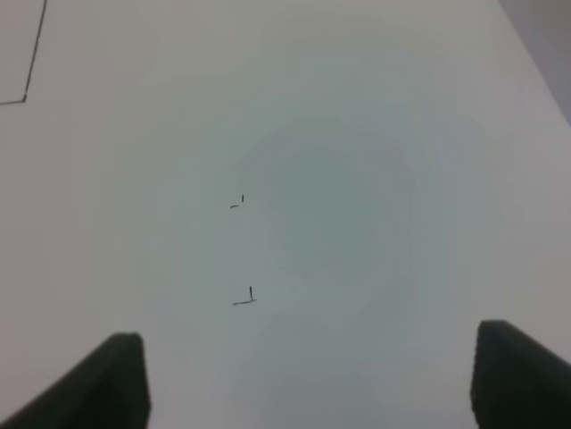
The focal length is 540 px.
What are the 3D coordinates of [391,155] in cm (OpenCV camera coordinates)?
(8.9, -5.1, 46.8)

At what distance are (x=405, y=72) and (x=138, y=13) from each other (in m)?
0.286

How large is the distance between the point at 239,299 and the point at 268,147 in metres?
0.148

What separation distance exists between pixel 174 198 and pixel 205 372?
0.147 m

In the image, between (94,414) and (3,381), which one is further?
(3,381)

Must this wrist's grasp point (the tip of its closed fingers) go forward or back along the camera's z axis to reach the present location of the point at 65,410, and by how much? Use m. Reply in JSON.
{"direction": "back", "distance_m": 0.035}

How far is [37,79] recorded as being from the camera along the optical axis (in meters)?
0.519

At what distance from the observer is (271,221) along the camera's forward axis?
0.428 m

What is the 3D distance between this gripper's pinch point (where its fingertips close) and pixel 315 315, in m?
0.265

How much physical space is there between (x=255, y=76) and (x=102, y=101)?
0.144 m

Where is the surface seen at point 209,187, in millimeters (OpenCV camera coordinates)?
(-64, -23, 446)

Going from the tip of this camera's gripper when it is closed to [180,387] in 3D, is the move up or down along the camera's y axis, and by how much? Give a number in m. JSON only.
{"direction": "down", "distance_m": 0.081}

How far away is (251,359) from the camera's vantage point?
0.363 meters

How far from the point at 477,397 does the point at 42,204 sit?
1.307 feet

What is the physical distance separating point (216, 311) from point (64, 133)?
22.3cm

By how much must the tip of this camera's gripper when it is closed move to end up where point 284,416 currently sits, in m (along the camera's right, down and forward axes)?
(-0.005, 0.096, 0.222)

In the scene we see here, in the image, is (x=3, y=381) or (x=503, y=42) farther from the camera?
(x=503, y=42)

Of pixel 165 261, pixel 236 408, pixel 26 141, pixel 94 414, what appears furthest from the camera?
pixel 26 141

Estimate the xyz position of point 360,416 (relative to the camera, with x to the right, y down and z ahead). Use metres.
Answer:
(0.046, 0.125, 0.343)

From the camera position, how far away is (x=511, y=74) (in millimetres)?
530

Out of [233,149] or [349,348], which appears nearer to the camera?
[349,348]

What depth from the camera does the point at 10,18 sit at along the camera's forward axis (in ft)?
1.890

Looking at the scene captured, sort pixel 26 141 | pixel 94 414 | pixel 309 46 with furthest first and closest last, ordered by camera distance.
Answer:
pixel 309 46 > pixel 26 141 > pixel 94 414

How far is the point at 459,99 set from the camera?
0.509 m

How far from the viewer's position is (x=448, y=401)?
34.9 centimetres

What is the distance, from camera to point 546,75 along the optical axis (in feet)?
1.721

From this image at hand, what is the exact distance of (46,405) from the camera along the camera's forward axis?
8.7cm
